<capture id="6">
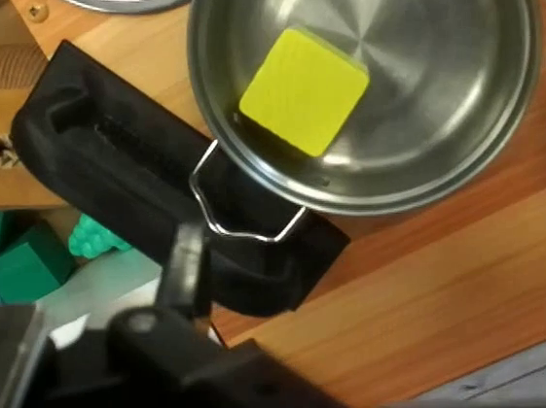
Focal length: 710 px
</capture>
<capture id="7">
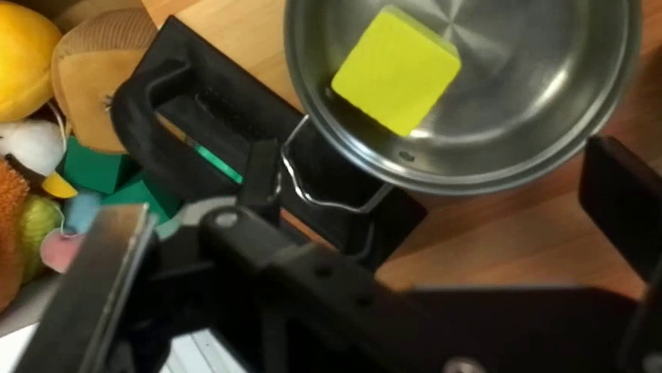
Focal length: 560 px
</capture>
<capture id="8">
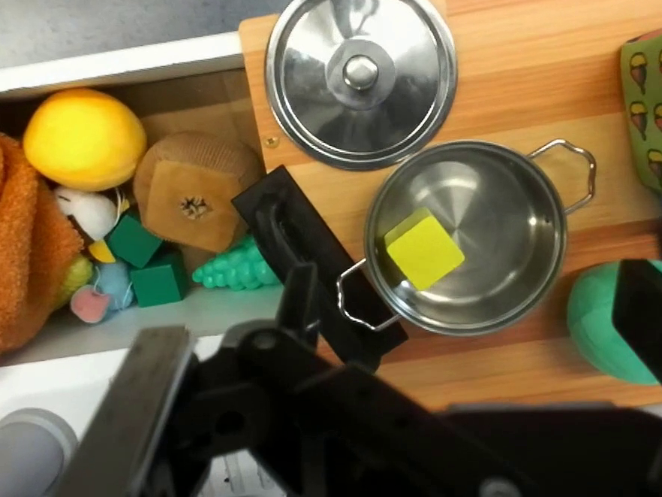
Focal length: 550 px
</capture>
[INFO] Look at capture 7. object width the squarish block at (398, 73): 1.3 inches
